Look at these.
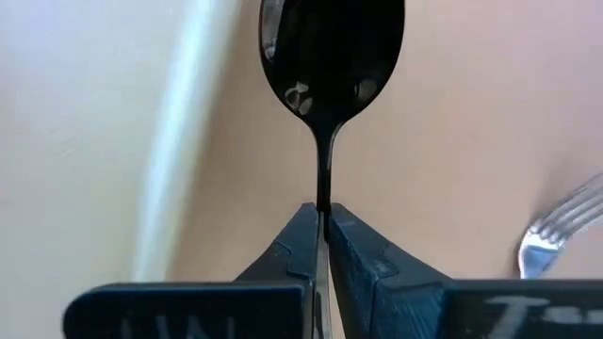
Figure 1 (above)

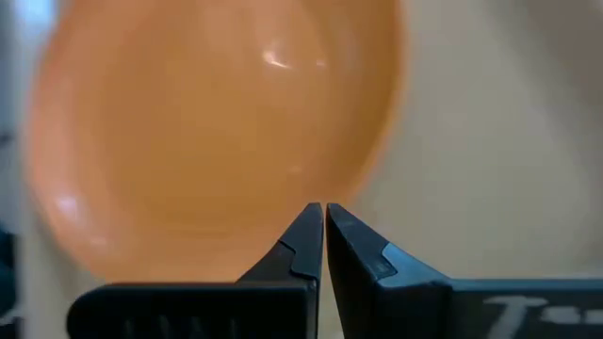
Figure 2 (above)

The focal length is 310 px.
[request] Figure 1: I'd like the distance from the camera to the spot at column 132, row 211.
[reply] I'd estimate 0.14m.
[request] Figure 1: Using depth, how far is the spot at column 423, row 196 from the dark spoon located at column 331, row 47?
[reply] Looks like 0.11m.
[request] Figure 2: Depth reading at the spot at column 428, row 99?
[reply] Around 0.16m.
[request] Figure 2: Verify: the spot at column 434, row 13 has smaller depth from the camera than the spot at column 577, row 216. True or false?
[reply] false
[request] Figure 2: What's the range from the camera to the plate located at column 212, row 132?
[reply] The plate located at column 212, row 132 sits about 0.19m away.
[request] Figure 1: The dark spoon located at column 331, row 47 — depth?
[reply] That's 0.09m.
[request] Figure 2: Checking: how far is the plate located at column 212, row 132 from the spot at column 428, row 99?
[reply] approx 0.13m
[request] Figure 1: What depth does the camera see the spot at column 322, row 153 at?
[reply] 0.10m from the camera.
